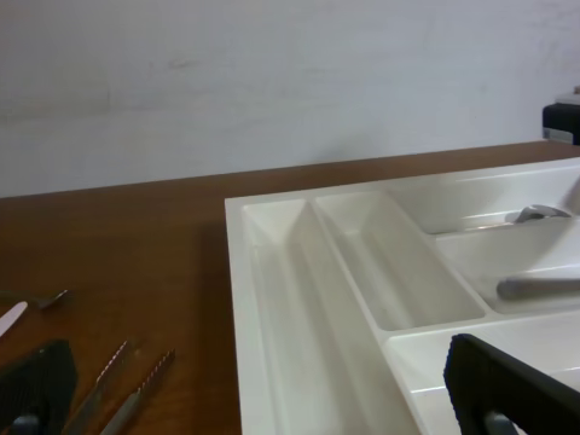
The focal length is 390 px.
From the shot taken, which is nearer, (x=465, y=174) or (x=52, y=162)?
(x=465, y=174)

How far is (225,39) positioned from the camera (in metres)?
0.533

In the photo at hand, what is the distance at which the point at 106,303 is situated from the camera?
36.4 centimetres

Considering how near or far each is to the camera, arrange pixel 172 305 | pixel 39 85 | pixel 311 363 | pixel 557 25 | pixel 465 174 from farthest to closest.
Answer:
pixel 557 25, pixel 39 85, pixel 465 174, pixel 172 305, pixel 311 363

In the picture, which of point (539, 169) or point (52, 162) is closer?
point (539, 169)

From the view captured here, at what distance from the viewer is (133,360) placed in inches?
11.98

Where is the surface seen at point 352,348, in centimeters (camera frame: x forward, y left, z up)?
(29.6, -4.6, -9.8)

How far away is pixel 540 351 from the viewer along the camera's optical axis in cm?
27.9

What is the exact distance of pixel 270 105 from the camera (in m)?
0.584

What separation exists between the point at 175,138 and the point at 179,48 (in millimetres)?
126

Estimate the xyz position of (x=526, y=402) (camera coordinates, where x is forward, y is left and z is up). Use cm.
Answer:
(7.1, -4.1, -3.2)

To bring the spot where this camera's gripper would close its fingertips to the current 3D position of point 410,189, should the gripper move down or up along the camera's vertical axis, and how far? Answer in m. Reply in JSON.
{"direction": "up", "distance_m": 0.066}

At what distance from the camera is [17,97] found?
1.695 feet

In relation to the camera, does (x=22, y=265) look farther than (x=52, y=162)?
No

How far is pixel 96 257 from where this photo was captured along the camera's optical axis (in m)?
0.431

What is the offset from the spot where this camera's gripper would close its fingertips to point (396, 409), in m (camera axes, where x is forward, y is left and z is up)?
(0.141, -0.071, -0.080)

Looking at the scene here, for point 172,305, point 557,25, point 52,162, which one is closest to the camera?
point 172,305

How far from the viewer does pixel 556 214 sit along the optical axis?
459 mm

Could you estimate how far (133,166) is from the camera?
1.931 feet

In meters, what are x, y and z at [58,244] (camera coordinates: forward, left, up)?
(0.456, 0.281, -0.033)

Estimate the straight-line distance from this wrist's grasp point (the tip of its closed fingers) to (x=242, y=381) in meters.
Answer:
0.151

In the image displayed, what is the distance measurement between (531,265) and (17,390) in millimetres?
425

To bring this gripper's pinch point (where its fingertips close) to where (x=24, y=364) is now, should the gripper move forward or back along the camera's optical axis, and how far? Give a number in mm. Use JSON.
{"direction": "back", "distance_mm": 21}

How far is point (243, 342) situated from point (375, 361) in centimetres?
8.7

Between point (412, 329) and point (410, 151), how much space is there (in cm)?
44.9

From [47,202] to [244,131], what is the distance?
31.1 centimetres

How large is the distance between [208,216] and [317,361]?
0.858ft
